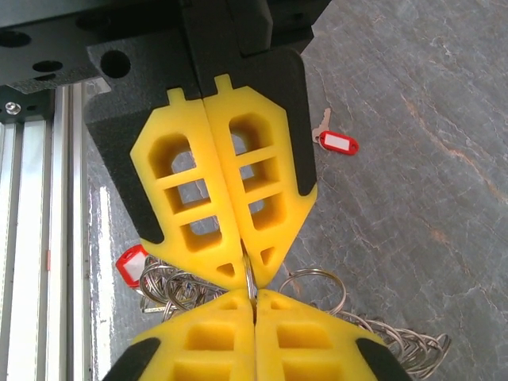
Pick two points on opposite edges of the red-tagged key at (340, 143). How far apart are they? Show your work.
Actual span ≈ 5.0 cm
Edge pixels: (319, 137), (359, 149)
Span in the image = √((359 - 319)² + (149 - 137)²) = 42 px
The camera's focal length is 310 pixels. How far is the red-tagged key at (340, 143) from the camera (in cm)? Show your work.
Distance from the camera = focal length · actual span / span in the image = 310 · 5.0 / 42 = 36.9 cm
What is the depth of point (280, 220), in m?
0.095
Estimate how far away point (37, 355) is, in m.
0.261
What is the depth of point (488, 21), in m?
0.472
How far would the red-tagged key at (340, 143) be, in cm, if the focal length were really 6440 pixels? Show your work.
Distance from the camera = focal length · actual span / span in the image = 6440 · 5.0 / 42 = 766.7 cm
